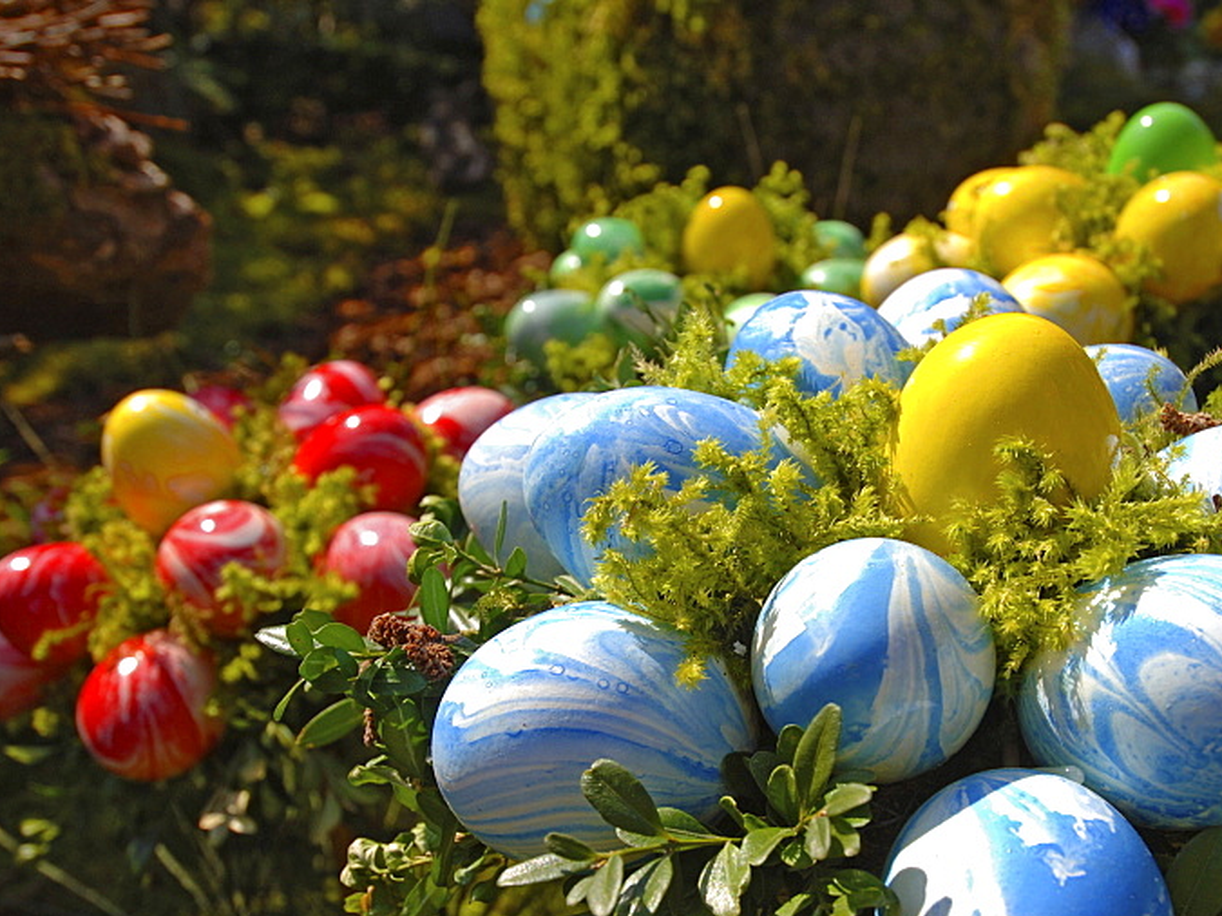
<question>the red marbled egg at (149, 708) how wide
Measure in cm.</question>
<answer>4.2</answer>
<question>Jaw opening for the yellow egg at (996, 410)? Measure in cm.</question>
<answer>4.5</answer>
<question>Could you work out the distance between the red marbled egg at (149, 708) and the painted egg shell at (1195, 692)? Measure in cm.</question>
<answer>28.9</answer>
